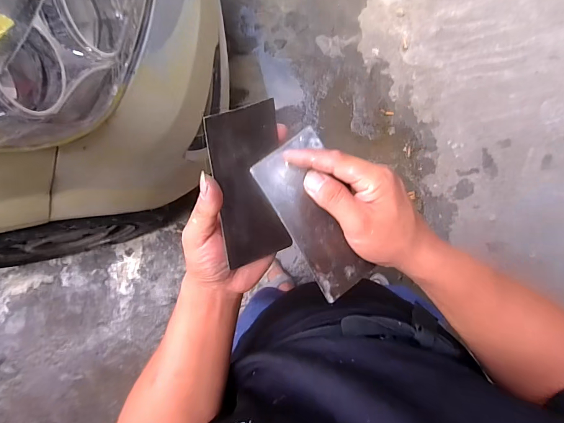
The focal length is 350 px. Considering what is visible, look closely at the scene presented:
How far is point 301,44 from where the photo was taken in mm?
1498

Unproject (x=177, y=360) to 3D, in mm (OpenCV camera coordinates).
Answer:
(-97, 139, 332)

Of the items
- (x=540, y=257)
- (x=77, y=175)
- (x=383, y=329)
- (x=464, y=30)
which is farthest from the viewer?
(x=464, y=30)

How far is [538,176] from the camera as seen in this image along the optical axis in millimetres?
1282

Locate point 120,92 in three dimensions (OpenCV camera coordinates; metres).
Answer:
(-0.267, -0.197, 0.592)

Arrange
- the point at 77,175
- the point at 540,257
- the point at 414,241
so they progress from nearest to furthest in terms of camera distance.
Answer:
1. the point at 414,241
2. the point at 77,175
3. the point at 540,257

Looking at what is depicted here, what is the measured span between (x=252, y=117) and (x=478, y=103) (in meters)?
1.364

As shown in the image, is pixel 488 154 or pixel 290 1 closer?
pixel 488 154

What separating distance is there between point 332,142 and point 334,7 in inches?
23.94

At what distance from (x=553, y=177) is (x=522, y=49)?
0.510m

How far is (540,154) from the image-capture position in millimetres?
1283

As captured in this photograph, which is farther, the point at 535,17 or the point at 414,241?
the point at 535,17

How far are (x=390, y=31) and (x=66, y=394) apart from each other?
6.568 ft

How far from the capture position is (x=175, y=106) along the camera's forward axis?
0.681m

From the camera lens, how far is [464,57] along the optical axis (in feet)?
4.559

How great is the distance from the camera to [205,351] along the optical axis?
1.089ft

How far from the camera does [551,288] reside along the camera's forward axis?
125.9 centimetres

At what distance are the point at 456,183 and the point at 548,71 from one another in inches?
21.17

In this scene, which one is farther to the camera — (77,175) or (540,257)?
(540,257)

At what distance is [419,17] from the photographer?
4.783ft

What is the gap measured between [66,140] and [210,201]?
416mm

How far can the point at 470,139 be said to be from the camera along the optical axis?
1.361 m

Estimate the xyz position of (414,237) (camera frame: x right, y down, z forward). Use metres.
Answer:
(0.105, 0.021, 0.274)
